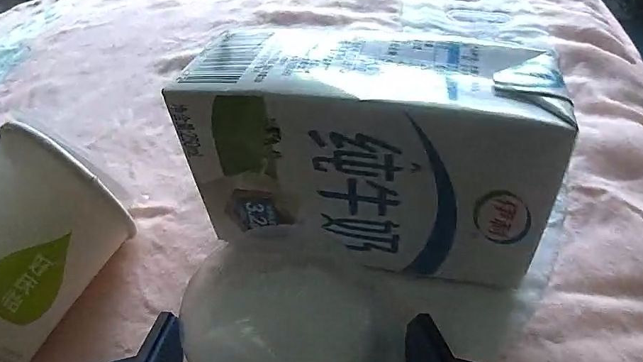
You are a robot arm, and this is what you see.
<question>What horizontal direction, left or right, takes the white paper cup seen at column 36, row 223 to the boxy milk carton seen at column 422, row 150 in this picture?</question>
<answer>right</answer>
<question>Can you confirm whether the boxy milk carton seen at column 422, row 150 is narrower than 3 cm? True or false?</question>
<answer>false</answer>
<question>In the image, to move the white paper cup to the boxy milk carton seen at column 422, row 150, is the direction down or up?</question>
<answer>up</answer>
